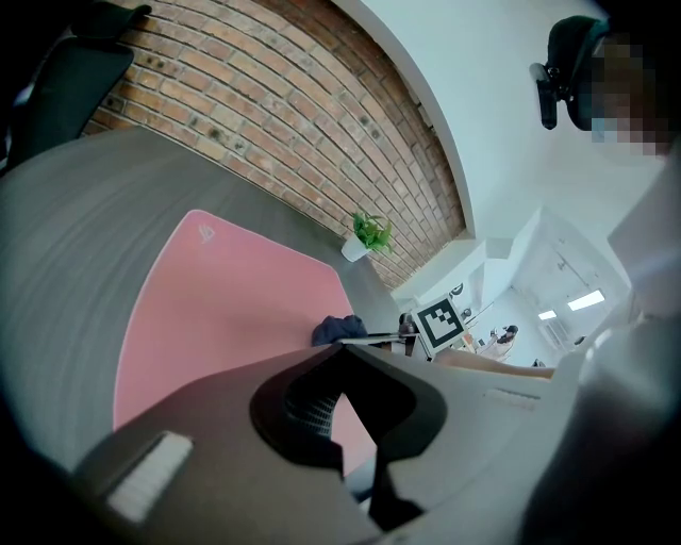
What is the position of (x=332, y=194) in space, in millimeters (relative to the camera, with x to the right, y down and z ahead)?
(-44, -316, 649)

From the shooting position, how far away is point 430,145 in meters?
0.595

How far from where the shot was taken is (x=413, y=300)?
1154 millimetres

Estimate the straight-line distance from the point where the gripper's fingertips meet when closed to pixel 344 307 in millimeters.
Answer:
295

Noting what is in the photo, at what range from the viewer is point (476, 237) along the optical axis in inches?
40.69

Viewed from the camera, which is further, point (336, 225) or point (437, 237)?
point (437, 237)

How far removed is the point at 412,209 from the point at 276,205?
71.6 centimetres

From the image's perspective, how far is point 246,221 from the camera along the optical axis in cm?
34.4

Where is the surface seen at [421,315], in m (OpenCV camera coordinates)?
(0.106, 0.064, 0.197)

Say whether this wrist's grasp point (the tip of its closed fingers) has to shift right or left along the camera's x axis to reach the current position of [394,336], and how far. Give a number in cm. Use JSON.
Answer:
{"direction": "right", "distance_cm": 6.4}

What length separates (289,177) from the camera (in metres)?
0.545

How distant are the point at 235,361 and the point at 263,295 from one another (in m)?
0.117

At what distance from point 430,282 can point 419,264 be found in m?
0.175

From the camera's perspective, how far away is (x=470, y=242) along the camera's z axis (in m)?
1.080

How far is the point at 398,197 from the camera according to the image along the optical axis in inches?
29.87

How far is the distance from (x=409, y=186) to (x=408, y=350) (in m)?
0.792

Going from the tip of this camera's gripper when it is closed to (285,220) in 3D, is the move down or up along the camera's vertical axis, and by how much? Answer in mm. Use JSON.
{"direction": "up", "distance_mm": 209}

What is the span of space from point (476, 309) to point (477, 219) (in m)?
3.835

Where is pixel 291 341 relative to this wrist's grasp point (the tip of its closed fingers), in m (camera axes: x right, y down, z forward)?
(-0.088, 0.060, 0.118)

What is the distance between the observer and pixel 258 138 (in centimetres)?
41.5

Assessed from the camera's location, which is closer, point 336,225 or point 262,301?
point 262,301

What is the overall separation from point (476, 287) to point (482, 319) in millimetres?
2041

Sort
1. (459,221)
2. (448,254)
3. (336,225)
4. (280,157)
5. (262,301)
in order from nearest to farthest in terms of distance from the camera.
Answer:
(262,301) < (280,157) < (336,225) < (459,221) < (448,254)

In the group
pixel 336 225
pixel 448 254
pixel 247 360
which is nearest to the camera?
pixel 247 360

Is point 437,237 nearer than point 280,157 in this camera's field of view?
No

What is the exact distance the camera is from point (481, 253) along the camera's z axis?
3.676ft

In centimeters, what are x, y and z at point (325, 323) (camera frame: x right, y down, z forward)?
(-2.9, 9.2, 25.7)
